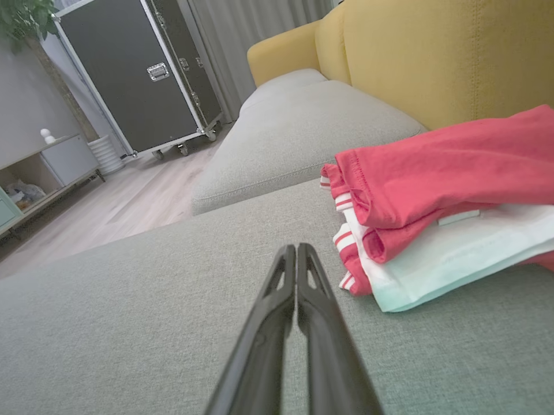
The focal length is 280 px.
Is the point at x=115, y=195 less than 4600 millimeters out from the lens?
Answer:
yep
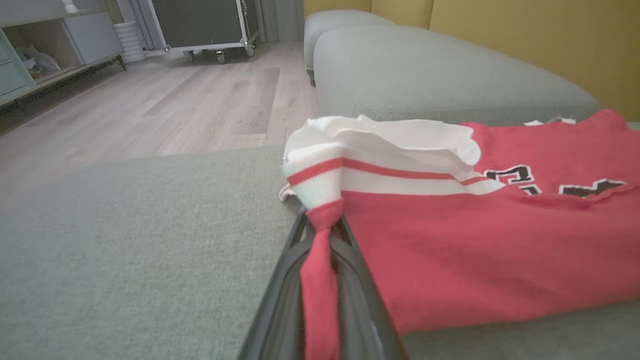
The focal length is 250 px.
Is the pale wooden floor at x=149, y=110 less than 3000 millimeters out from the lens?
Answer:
yep
